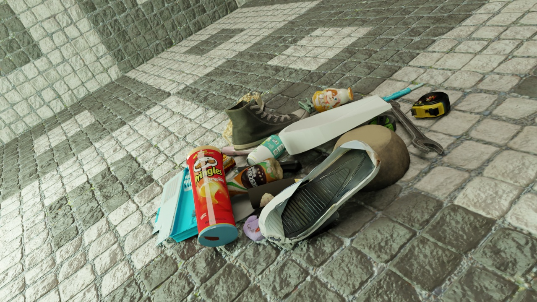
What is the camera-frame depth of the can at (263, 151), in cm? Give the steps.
Opposite edges: (248, 165), (280, 138)
True span across the view ≈ 10.6 cm
Span in the image = √((280 - 248)² + (165 - 138)²) = 42 px
Focal length ≈ 380 px
Distance = focal length · true span / span in the image = 380 · 10.6 / 42 = 95.9 cm
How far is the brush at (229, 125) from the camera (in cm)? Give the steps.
Opposite edges: (260, 93), (223, 137)
True span across the view ≈ 18.3 cm
Span in the image = √((260 - 223)² + (137 - 93)²) = 57 px
Distance = focal length · true span / span in the image = 380 · 18.3 / 57 = 122.0 cm
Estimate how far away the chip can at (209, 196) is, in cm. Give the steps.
Opposite edges: (199, 146), (220, 245)
True span across the view ≈ 22.2 cm
Span in the image = √((220 - 199)² + (245 - 146)²) = 101 px
Distance = focal length · true span / span in the image = 380 · 22.2 / 101 = 83.5 cm
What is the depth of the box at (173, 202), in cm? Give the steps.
Opposite edges: (170, 179), (179, 242)
True span across the view ≈ 15.7 cm
Span in the image = √((179 - 170)² + (242 - 179)²) = 64 px
Distance = focal length · true span / span in the image = 380 · 15.7 / 64 = 93.2 cm
